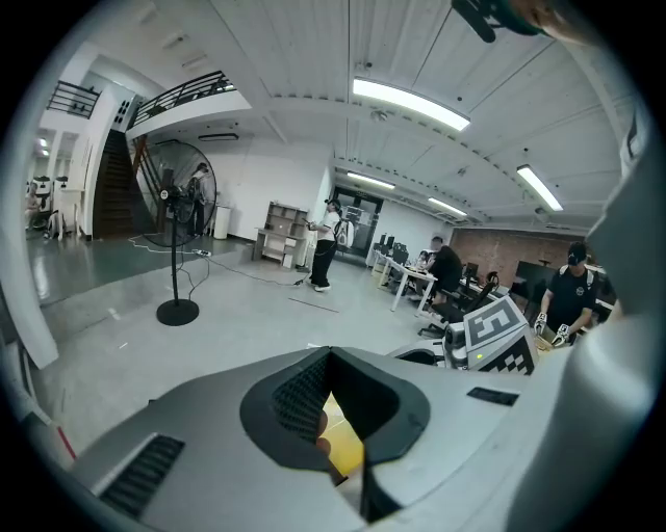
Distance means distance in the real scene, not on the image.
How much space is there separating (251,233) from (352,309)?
2.80 meters

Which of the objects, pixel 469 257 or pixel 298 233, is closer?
pixel 298 233

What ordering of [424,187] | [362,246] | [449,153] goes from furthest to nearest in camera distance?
[362,246] > [424,187] > [449,153]

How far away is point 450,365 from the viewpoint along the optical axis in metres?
0.14

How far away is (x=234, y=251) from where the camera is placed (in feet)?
8.23

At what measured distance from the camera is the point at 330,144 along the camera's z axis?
2895 millimetres

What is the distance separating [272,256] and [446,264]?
3.45 meters

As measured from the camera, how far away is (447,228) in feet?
14.71

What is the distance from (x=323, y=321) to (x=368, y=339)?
22.70 inches

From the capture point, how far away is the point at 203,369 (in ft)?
2.51

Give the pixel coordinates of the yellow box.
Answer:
[350, 443]

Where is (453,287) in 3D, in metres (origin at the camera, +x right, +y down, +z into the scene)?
(1.947, 0.377, 2.188)

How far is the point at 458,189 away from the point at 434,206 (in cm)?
108.2

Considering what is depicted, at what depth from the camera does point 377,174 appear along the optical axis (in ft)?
11.71

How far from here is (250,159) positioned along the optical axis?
2983mm

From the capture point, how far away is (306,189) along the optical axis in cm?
312.8

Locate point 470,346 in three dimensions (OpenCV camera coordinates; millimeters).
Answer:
(138, 83, 117)
